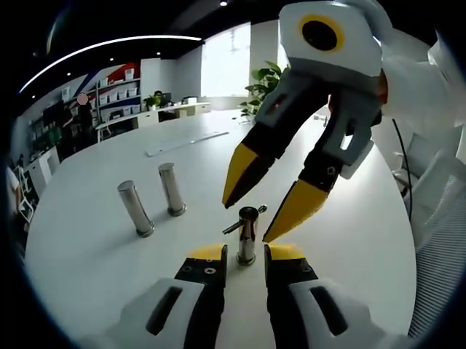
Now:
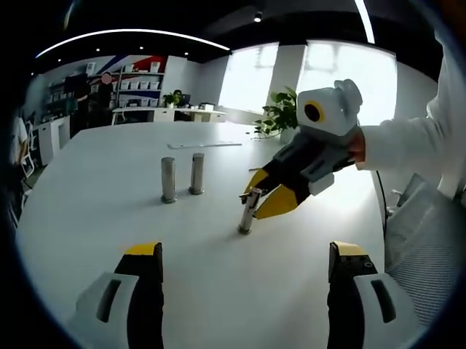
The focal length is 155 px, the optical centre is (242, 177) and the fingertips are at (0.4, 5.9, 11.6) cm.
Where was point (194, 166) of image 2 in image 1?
[164, 180]
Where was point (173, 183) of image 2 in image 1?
[142, 211]
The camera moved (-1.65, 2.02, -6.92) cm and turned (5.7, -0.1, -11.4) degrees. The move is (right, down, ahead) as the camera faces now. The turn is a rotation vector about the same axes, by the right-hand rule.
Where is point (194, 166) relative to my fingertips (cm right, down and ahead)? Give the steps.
Same point in image 1: (164, 180)
Lens distortion: too large to triangulate
Depth by eye: about 22.8 cm
Right of the camera: about -7.3 cm
Down from the camera: about -1.8 cm
Offset = (right, down, depth) - fingertips = (-7.3, -1.8, 22.8) - (0.4, 5.9, 11.6) = (-7.7, -7.7, 11.2) cm
If I closed now, would that point be between the fingertips? no
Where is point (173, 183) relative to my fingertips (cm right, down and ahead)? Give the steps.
Same point in image 1: (142, 211)
Lens distortion: too large to triangulate
Depth by eye: about 20.4 cm
Right of the camera: about -9.8 cm
Down from the camera: about 0.8 cm
Offset = (right, down, depth) - fingertips = (-9.8, 0.8, 20.4) - (0.4, 5.9, 11.6) = (-10.2, -5.1, 8.8) cm
If I closed now, would that point be between the fingertips? no
